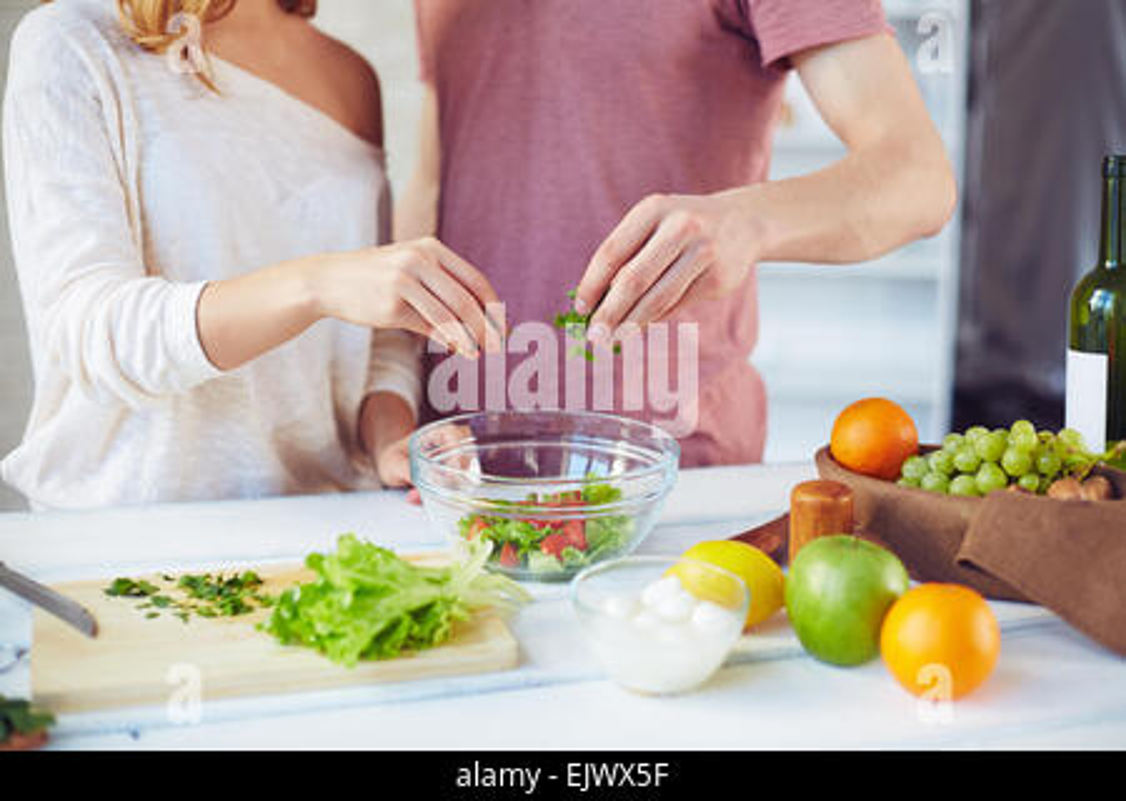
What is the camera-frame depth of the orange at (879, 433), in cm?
119.9
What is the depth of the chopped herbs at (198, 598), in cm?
110.2
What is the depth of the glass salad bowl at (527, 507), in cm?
116.9
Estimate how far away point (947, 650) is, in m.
0.901
